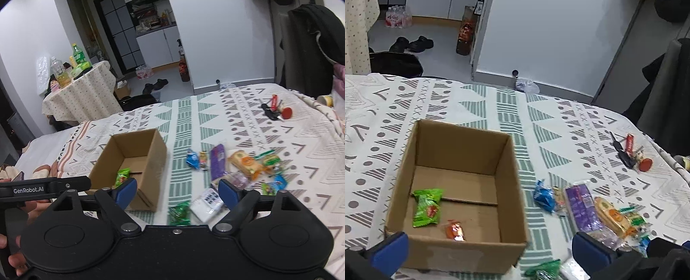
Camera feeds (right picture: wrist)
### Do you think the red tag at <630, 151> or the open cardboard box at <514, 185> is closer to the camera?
The open cardboard box, I think.

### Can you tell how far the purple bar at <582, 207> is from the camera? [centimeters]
Looks like 42.9 cm.

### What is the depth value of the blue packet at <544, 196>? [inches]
It's about 16.7 in away.

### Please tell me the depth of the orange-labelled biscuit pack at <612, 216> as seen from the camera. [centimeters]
43.4 cm from the camera.

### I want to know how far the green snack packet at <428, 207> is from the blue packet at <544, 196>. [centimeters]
Looks like 19.9 cm.

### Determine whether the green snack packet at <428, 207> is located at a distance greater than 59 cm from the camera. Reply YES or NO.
NO

